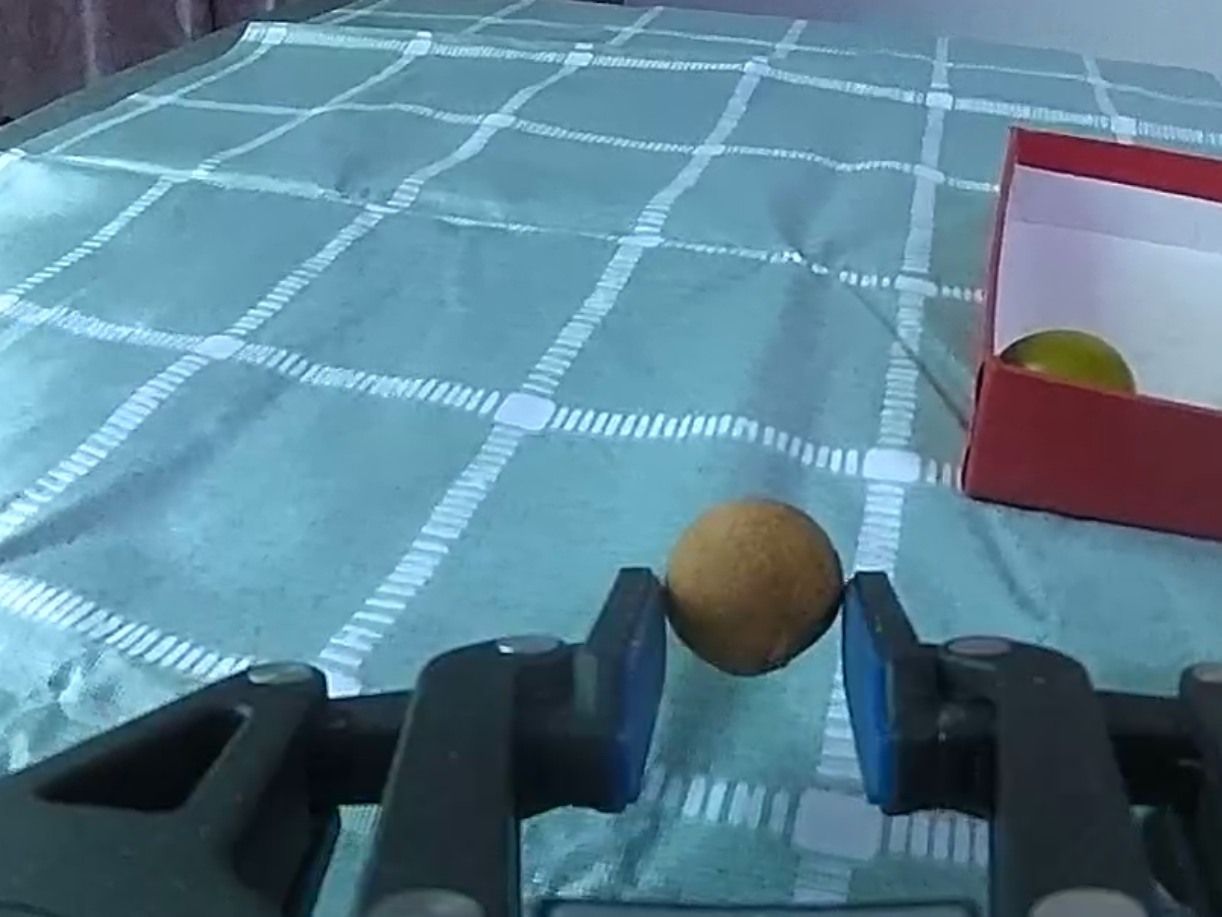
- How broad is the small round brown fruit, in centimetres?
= 2.4
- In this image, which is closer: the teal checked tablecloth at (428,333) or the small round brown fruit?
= small round brown fruit
